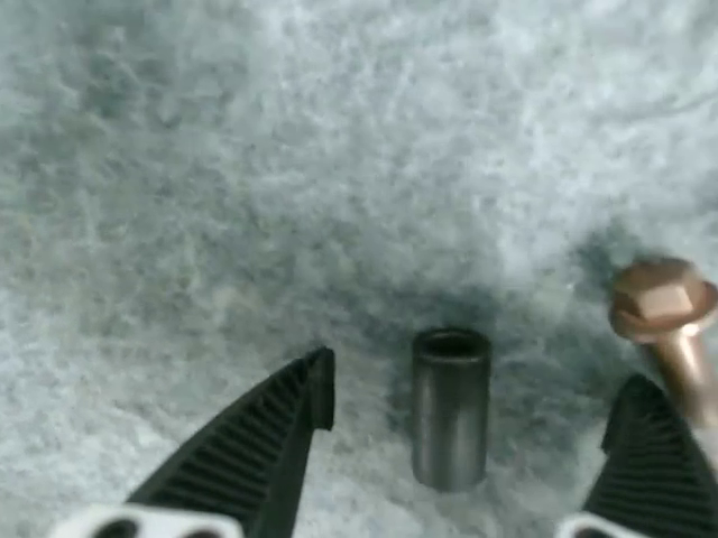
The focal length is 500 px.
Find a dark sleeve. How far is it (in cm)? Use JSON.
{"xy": [452, 407], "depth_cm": 11.4}
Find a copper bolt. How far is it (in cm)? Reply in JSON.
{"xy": [671, 321], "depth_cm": 10.2}
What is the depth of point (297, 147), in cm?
11.6
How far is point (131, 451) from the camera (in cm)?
15.4
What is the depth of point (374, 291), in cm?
12.2
